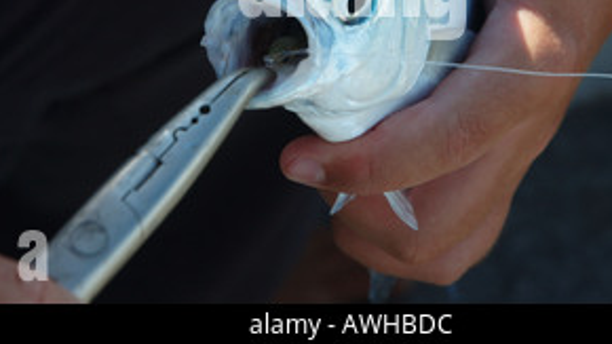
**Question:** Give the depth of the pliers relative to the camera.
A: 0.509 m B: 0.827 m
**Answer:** A

